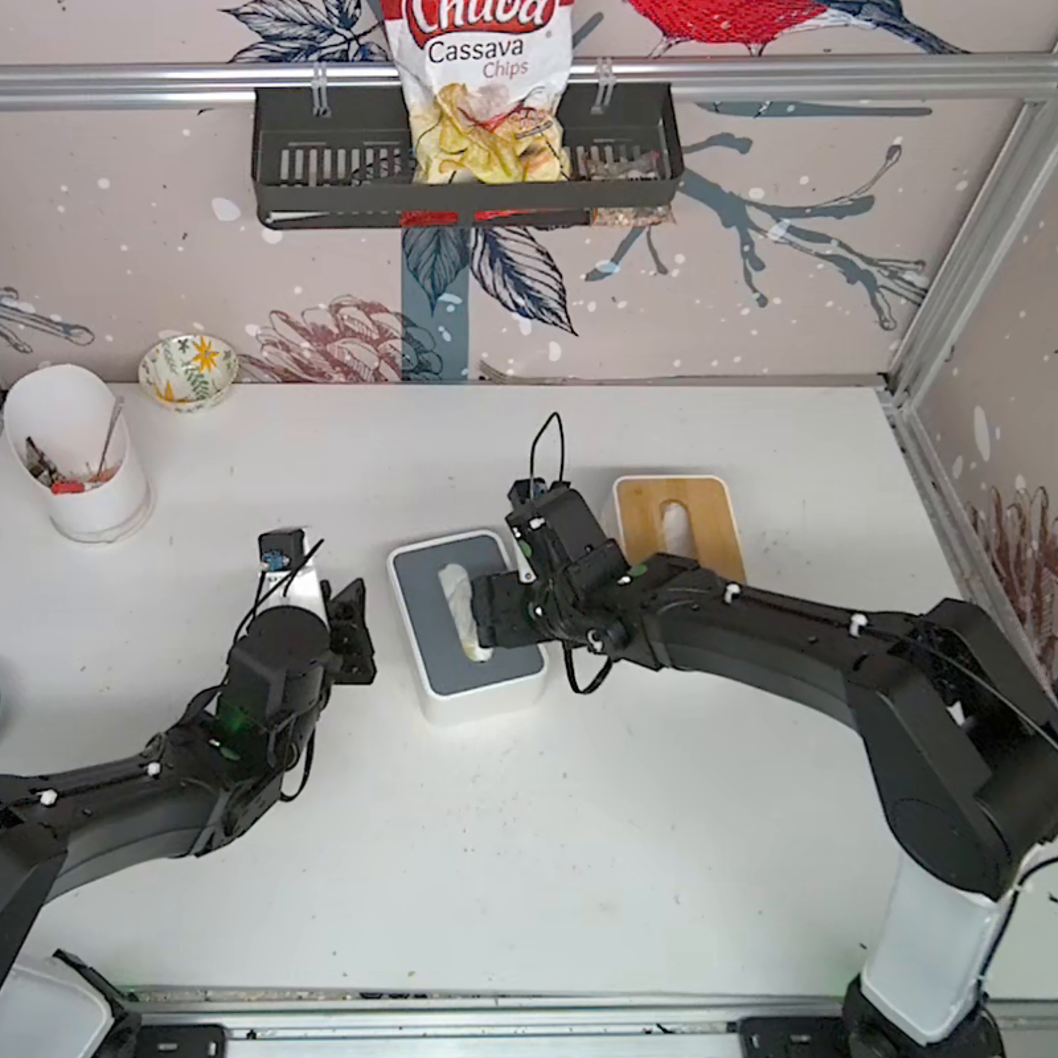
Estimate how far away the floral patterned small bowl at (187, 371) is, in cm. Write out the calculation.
True size ≈ 12.5 cm
Edges: (136, 371), (238, 371)
Size in the image = 238 - 136 = 102 px
Focal length ≈ 960 px
Distance from the camera = focal length * true size / size in the image = 960 * 12.5 / 102 = 117.6 cm
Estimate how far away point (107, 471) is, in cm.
101.2
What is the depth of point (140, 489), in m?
1.088
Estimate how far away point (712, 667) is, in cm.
64.1
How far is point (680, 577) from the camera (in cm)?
68.6
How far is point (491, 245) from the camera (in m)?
1.143
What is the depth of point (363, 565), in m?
1.049
